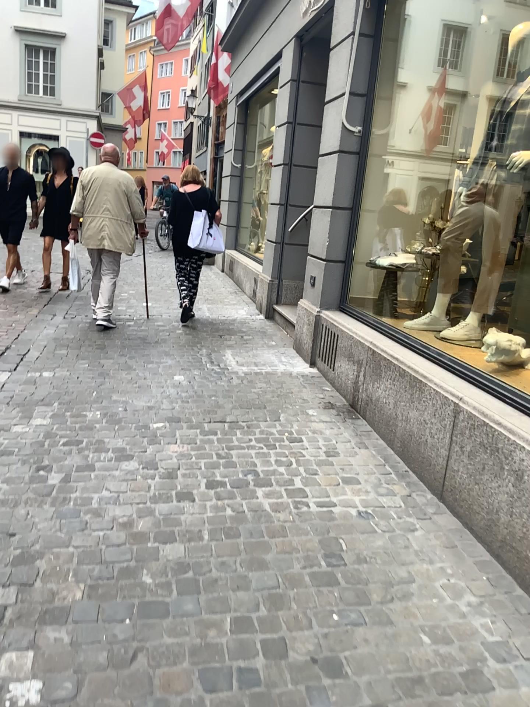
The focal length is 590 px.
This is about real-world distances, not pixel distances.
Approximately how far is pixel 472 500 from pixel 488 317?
150cm

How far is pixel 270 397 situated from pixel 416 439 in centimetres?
123

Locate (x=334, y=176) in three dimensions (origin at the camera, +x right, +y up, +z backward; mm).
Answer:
(537, 1295, -4492)

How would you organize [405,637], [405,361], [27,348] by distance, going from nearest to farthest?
[405,637], [405,361], [27,348]

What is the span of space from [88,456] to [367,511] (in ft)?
4.58

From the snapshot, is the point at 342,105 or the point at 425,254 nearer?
the point at 342,105

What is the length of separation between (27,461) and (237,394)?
4.99 ft

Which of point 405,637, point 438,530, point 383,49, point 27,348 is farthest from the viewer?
point 27,348

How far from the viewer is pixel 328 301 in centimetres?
477

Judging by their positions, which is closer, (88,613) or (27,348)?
(88,613)

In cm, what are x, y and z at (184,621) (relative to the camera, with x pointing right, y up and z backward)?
(-25, -89, -188)

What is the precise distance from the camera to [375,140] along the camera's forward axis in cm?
447

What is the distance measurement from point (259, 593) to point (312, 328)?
9.78 feet

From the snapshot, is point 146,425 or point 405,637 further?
point 146,425

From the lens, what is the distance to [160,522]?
241 cm

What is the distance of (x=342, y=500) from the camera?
106 inches

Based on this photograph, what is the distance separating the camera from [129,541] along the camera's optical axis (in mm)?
2268

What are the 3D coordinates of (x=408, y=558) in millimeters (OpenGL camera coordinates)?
(568, -834, -2303)

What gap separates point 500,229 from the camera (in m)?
3.48

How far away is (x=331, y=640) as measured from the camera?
1845 millimetres

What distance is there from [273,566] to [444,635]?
0.63m

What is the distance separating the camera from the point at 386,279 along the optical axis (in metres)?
4.84

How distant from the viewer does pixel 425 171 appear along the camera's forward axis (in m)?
4.67
